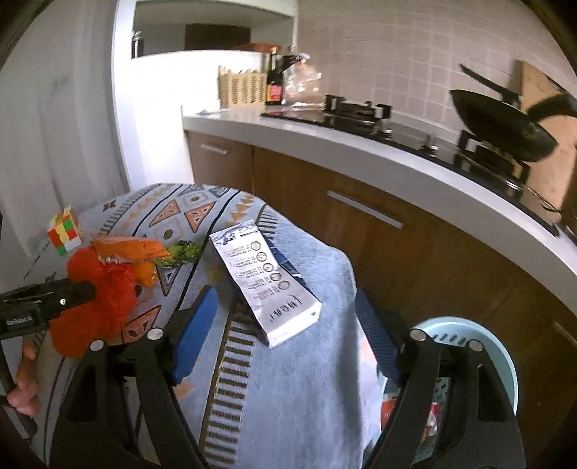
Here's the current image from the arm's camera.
How far is it from the surface at (207, 189) over to the surface at (123, 300)? In centimetres, please. Answer in a sentence.
Answer:
They're about 28.6 cm apart.
Is it the surface at (170, 101) or the surface at (207, 189) that's farther from the camera? Tell me briefly.
Answer:
The surface at (170, 101), I'd say.
How much distance lies between the surface at (169, 122) and the surface at (293, 164), point to point? In centimetres, please. Tell me briefly.
Answer:
Roughly 53.7 cm.
Length of the straight line joining the surface at (308, 157) and the surface at (123, 204)? In centimetres, please. Tell me briefly.
Answer:
Somewhere around 36.7 cm.
Is the surface at (123, 300) further back in the scene than the surface at (169, 122)?
Answer:
no
the depth at the surface at (123, 204)? In centimetres, please. Answer in a sentence.
Answer:
Its depth is about 34.2 cm.
